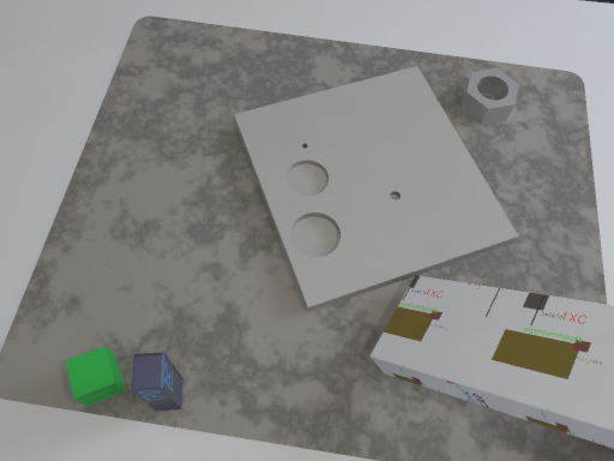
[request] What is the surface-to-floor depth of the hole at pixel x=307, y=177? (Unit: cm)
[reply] 0.5
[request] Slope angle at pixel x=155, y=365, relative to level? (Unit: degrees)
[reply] 1
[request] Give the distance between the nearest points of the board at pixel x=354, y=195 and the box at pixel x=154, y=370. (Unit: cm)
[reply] 9.0
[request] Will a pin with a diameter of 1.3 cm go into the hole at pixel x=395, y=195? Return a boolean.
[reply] false
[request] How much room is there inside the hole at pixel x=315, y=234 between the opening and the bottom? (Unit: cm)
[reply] 0.6
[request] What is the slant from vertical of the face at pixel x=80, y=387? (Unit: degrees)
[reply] 89
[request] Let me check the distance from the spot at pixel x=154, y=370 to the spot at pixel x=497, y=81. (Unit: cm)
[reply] 34.4
